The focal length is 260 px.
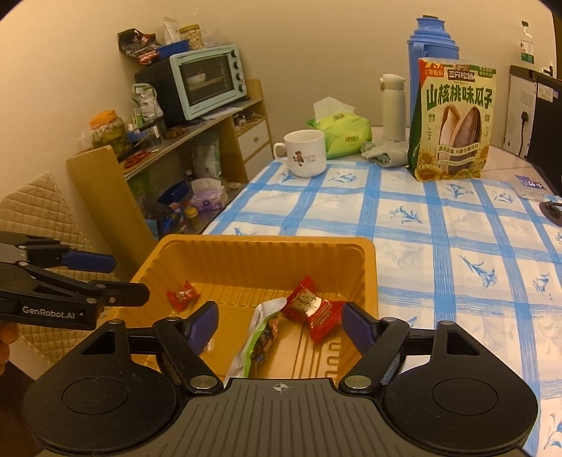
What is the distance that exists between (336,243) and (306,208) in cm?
18.5

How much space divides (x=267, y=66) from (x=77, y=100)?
2.977 ft

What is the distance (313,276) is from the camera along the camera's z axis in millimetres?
301

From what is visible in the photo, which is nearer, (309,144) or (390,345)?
(390,345)

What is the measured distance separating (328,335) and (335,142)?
45.9cm

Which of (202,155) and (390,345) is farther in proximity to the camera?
(202,155)

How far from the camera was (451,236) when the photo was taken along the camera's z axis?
0.342 metres

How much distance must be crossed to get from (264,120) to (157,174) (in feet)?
2.051

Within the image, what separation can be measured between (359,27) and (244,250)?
1128 millimetres

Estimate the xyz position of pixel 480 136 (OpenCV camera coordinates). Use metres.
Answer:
(0.408, -0.218, 0.388)

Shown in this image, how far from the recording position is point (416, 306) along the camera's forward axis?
0.270 meters

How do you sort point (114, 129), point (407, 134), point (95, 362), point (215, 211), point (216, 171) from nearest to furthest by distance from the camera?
point (95, 362) < point (407, 134) < point (114, 129) < point (215, 211) < point (216, 171)

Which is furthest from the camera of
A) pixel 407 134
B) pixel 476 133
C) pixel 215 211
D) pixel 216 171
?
pixel 216 171

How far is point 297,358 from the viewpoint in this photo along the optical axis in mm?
252

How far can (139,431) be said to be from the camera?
3.6cm

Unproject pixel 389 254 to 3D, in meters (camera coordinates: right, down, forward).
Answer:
(0.149, 0.015, 0.340)

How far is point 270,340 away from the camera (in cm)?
25.5

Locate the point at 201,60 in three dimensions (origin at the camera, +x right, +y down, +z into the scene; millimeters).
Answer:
(-342, -786, 892)

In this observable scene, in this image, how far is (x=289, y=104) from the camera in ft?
3.990

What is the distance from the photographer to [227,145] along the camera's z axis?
113.7 cm

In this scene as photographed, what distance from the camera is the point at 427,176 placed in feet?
1.529

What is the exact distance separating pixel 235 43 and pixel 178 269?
1270mm

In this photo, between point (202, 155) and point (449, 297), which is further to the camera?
point (202, 155)
